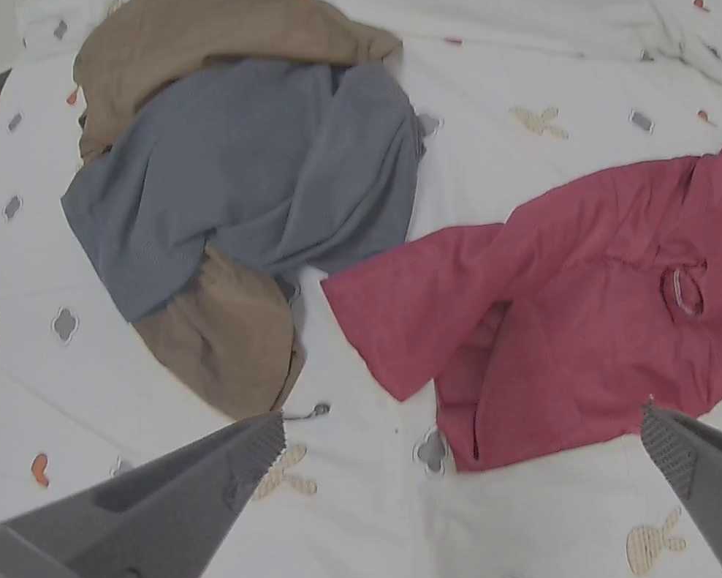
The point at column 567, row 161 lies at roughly 41.1cm from the camera.
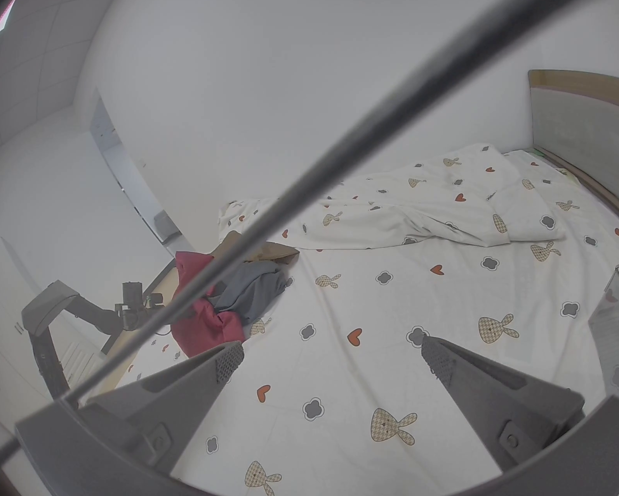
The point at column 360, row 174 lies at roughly 104.5cm from the camera.
